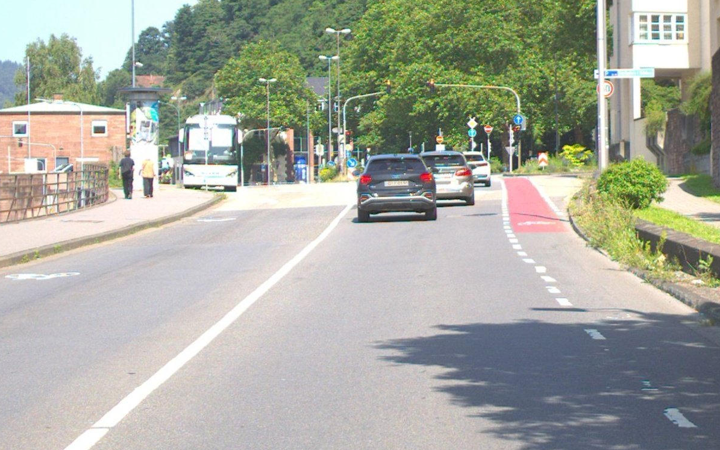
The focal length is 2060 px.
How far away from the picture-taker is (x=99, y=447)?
11.0 metres

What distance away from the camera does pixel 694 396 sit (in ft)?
42.7

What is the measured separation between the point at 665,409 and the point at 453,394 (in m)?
1.47

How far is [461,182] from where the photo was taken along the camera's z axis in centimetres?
5601

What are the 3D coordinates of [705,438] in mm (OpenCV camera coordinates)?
(1845, 1136, 11000)

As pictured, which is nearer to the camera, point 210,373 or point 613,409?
point 613,409

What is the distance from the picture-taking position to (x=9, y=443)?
1111cm

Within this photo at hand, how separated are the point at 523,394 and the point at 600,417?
116 centimetres

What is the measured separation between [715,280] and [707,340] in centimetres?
588

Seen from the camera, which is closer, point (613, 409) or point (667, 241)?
point (613, 409)

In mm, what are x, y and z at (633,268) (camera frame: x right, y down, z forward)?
(3490, 553, 26279)

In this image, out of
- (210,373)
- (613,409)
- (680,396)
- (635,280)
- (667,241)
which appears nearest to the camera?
(613,409)

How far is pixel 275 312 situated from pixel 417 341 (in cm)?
348

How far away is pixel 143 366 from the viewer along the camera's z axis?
15.1 meters

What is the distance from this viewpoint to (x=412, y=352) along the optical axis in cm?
1570

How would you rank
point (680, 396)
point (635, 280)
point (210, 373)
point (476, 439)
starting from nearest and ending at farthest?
point (476, 439) → point (680, 396) → point (210, 373) → point (635, 280)

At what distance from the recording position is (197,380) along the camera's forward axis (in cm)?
1406

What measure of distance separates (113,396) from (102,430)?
153 centimetres

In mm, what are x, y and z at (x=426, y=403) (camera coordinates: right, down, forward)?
(408, 1082, 12606)

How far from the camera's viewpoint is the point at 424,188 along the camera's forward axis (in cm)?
4503

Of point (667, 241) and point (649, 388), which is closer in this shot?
point (649, 388)

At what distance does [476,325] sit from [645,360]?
3.15 meters

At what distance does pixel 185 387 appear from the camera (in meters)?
13.7
